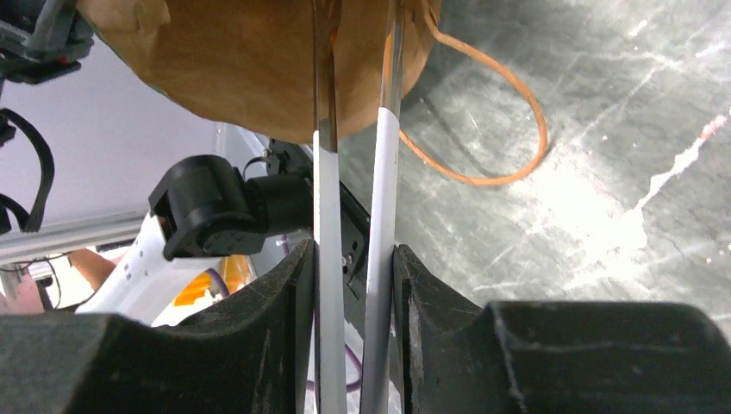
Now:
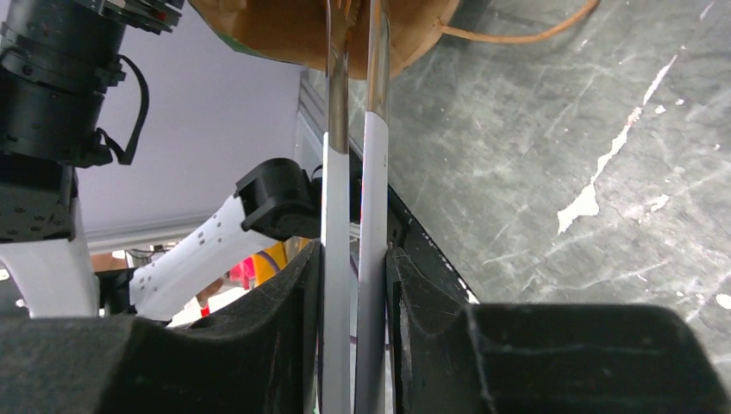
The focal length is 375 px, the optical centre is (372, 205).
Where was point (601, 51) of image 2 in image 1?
[668, 37]
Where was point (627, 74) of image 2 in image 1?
[707, 71]
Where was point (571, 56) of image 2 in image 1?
[619, 42]
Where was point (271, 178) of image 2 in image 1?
[192, 183]
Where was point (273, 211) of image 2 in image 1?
[199, 229]
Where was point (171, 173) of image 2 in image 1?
hidden
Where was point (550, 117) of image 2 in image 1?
[581, 120]
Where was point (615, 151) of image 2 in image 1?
[678, 170]
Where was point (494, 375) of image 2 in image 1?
on the gripper
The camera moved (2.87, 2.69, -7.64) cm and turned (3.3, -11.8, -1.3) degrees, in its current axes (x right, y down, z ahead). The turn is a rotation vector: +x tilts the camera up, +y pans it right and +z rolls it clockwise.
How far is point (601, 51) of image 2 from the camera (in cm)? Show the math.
In image 1: (668, 37)
Lens distortion: small
With the camera's turn undone = (668, 37) rotated by (-3.3, 11.8, 1.3) degrees = (813, 38)
Shift in x = 813 - 601 = 212 px
Pixels from centre = 813 - 372 = 441 px
Depth = (focal length · move right - pixels from centre · move ahead) / shift = (375 · 2.87 - 441 · (-7.64)) / 212 = (1076.25 - (-3369.24)) / 212 = 4445.49 / 212 = 21.0 cm
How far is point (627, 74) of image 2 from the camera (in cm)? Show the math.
In image 1: (707, 71)
Lens distortion: small
With the camera's turn undone = (707, 71) rotated by (-3.3, 11.8, 1.3) degrees = (873, 75)
Shift in x = 873 - 627 = 246 px
Pixels from centre = 873 - 372 = 501 px
Depth = (focal length · move right - pixels from centre · move ahead) / shift = (375 · 2.87 - 501 · (-7.64)) / 246 = (1076.25 - (-3827.64)) / 246 = 4903.89 / 246 = 19.9 cm
